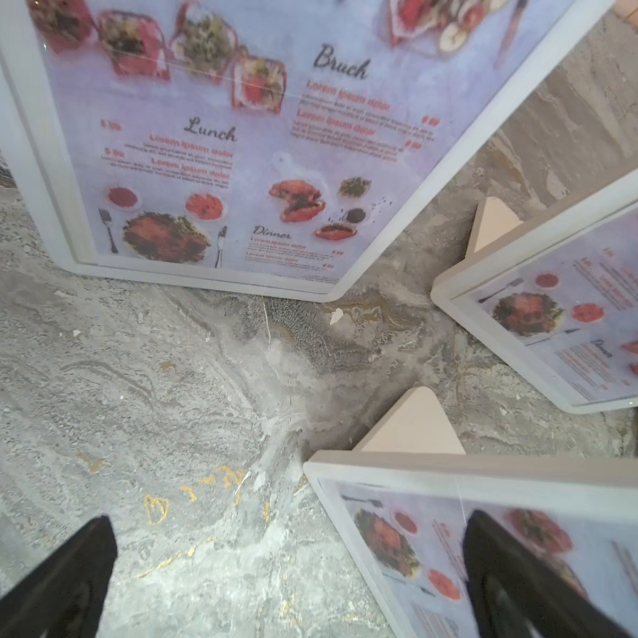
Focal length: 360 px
**Checking: how far is the white plastic menu holder seen at [230, 142] from my camera right now?**
About 5.0 inches.

**On which side, left or right, of the fingers is the white plastic menu holder seen at [230, 142]?**
Left.

